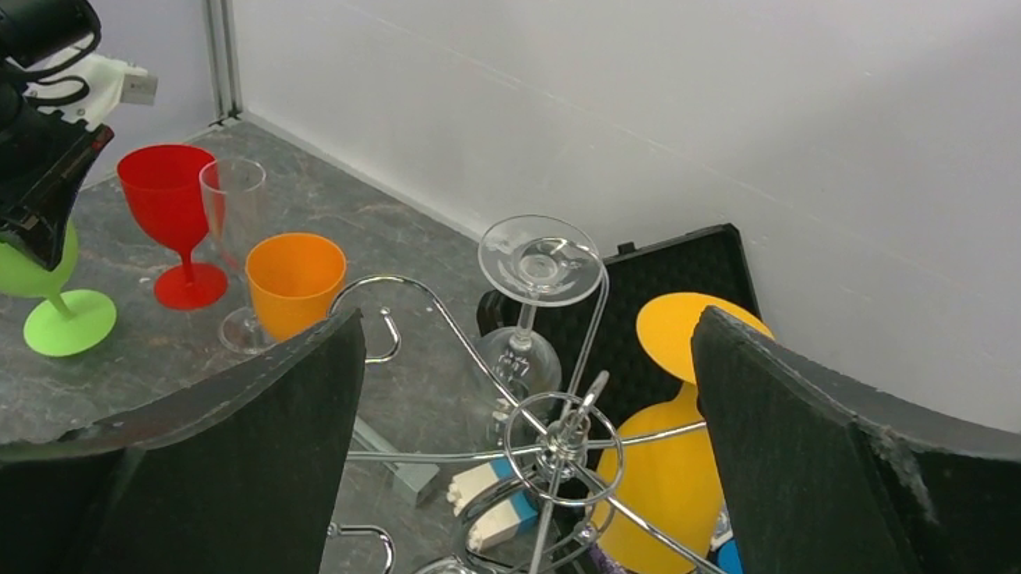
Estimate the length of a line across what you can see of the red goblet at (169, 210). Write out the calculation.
Real size ≈ 18.1 cm
Opposite edges: (163, 146), (180, 308)
Apparent size = √((180 − 163)² + (308 − 146)²) = 163 px
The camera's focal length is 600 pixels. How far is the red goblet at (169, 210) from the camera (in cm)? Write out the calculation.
Depth = focal length × real size ÷ apparent size = 600 × 18.1 ÷ 163 = 66.6 cm
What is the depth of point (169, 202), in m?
0.569
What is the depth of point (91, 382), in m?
0.578
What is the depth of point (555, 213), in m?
0.814
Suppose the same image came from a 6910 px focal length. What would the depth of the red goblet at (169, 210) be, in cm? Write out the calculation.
Depth = focal length × real size ÷ apparent size = 6910 × 18.1 ÷ 163 = 767.3 cm
